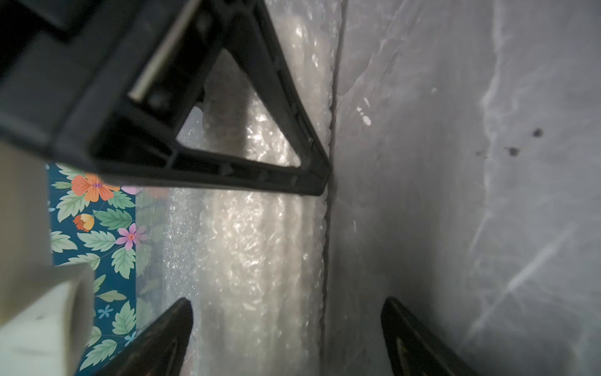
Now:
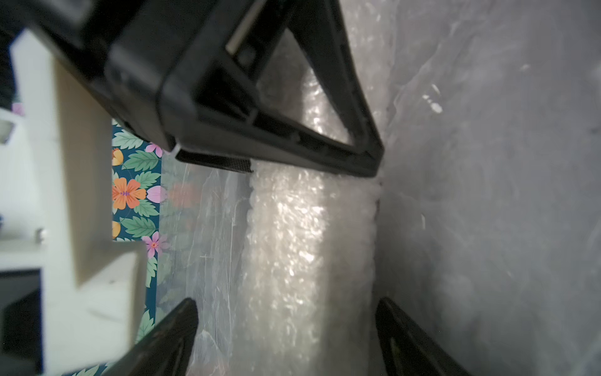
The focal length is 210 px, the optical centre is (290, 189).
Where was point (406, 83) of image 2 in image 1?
[344, 93]
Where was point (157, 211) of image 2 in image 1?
[133, 203]
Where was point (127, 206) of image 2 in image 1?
[100, 198]
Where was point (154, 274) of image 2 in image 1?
[133, 266]
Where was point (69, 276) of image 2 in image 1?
out of view
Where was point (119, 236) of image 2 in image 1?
[93, 229]
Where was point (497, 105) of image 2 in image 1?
[412, 123]
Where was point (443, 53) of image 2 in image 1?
[374, 68]
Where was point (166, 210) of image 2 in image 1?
[142, 202]
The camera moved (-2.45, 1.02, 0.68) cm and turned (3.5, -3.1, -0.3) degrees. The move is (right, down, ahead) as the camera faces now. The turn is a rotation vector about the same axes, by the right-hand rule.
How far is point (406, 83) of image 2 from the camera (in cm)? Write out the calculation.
In image 1: (344, 93)
Lens distortion: small, but non-square pixels can throw off triangulation
Estimated depth ≈ 11.0 cm
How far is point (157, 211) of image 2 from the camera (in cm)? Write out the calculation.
In image 1: (133, 203)
Lens distortion: small
Corrected for the turn = (133, 203) rotated by (-3.5, 3.1, 0.3) degrees = (149, 214)
Shift in x = 149 - 157 = -8 px, too small to triangulate
Estimated depth ≈ 55.6 cm
